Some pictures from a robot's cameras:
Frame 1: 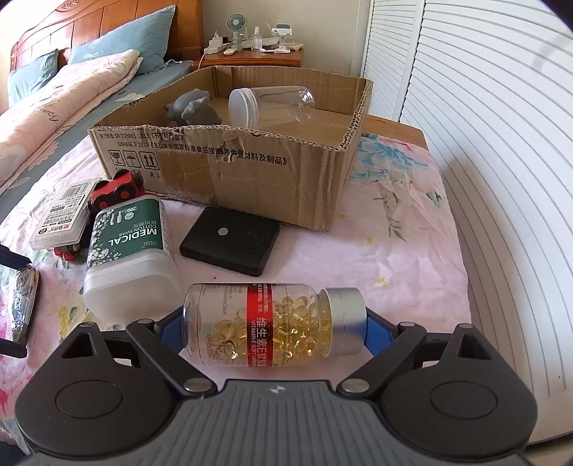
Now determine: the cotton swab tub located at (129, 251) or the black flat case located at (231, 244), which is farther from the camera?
black flat case

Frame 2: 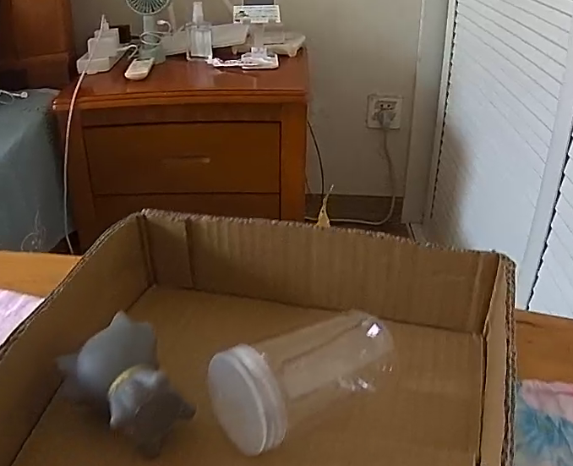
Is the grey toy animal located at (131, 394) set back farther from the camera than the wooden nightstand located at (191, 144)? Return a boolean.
false

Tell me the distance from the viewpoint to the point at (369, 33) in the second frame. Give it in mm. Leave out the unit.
1455

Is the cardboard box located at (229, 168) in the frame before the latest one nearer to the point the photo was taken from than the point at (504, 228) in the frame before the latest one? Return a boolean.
true

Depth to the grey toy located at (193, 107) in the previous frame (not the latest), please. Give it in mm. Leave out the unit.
248

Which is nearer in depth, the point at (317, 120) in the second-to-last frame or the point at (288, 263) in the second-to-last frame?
point at (288, 263) in the second-to-last frame

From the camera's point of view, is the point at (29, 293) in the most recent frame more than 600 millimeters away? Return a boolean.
false

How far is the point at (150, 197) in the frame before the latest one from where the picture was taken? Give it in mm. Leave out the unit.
186

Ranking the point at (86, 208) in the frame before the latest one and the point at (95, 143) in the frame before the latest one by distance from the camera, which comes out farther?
point at (95, 143) in the frame before the latest one

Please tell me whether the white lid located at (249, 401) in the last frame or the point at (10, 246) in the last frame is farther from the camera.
point at (10, 246) in the last frame

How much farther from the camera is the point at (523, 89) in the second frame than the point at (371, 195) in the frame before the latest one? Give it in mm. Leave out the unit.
687

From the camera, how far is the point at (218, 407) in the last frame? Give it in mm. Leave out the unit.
309

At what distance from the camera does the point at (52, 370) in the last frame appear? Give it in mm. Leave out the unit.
338

